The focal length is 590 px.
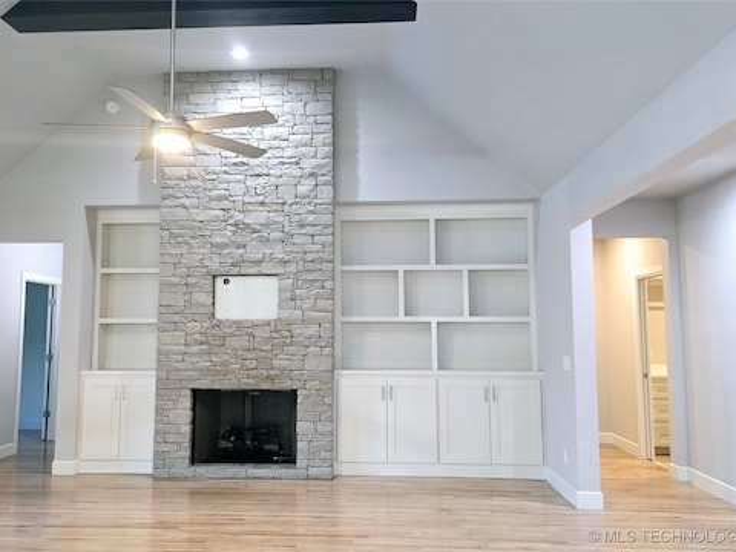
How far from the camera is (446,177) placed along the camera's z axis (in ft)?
18.7

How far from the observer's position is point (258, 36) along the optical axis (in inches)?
197

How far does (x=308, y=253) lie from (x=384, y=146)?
1276 mm

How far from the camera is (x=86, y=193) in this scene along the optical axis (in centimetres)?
565

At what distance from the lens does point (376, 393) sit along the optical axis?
558 centimetres

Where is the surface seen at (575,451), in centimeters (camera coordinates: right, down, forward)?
(161, 137, 470)

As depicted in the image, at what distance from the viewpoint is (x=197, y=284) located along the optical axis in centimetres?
549

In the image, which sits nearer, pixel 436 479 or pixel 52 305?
pixel 436 479

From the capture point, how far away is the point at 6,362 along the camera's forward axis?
619 cm

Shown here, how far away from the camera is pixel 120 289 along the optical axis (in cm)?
600

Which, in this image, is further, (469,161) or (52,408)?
(52,408)

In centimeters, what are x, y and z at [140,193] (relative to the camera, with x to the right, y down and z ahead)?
(-224, -81, 567)

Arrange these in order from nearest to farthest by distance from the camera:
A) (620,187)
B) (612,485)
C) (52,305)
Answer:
1. (620,187)
2. (612,485)
3. (52,305)

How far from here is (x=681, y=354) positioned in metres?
5.58

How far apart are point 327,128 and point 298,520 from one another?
345 centimetres

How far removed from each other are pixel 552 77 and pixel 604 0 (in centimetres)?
85

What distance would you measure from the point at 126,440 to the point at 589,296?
4.37 meters

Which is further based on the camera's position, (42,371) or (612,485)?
(42,371)

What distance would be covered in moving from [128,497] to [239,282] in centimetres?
208

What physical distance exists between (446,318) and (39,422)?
5.64 meters

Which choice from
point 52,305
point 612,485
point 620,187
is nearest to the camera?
point 620,187

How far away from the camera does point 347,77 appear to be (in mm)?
5787

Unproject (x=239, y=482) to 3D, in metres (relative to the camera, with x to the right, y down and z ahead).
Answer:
(-1.15, 1.84, 5.22)
